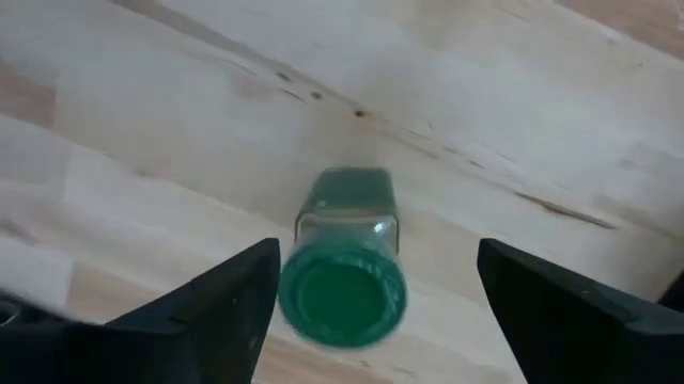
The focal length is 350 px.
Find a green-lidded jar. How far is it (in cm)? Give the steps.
Pixel: (343, 286)
Edge pixels: (291, 257), (397, 257)
Apparent size = 397 - 291 = 106 px
True size ~ 3.6 cm
Distance from the camera = focal length * true size / apparent size = 350 * 3.6 / 106 = 11.9 cm
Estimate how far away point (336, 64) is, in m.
0.194
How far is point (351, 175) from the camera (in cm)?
20.1
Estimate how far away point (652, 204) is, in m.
0.207
